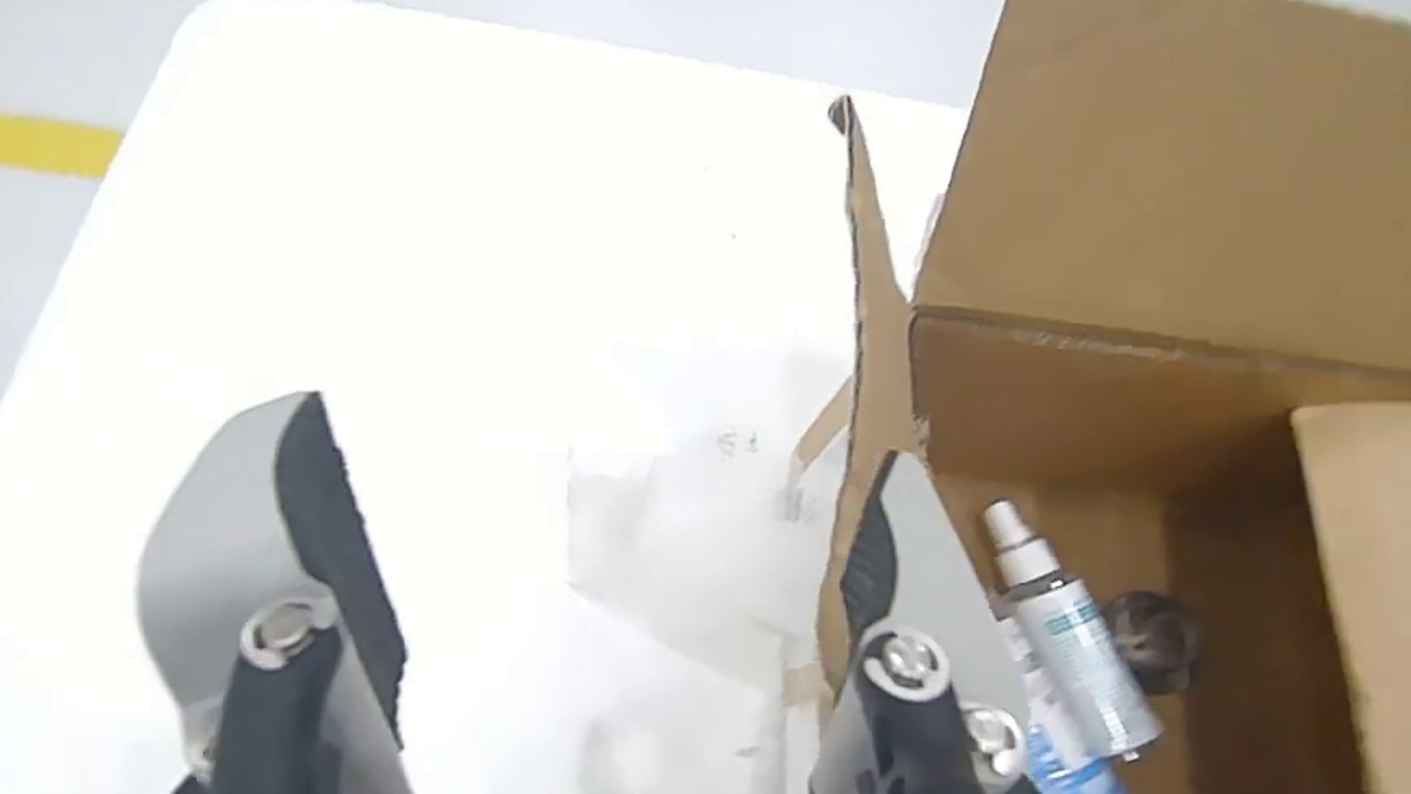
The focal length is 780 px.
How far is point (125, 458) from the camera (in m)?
0.412
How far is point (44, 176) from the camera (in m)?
1.169
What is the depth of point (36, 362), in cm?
42.6
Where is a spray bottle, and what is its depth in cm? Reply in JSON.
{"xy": [1061, 635], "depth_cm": 38.1}
